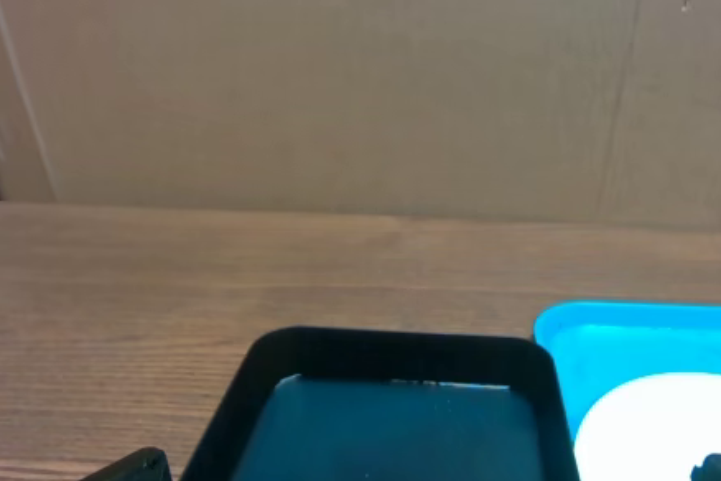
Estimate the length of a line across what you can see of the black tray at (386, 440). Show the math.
Real span ≈ 19.4 cm
Opposite edges: (195, 455), (572, 455)
Span in the image = 572 - 195 = 377 px
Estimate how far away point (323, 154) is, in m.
0.596
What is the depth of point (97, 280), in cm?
47.5
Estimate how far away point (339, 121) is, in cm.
57.8
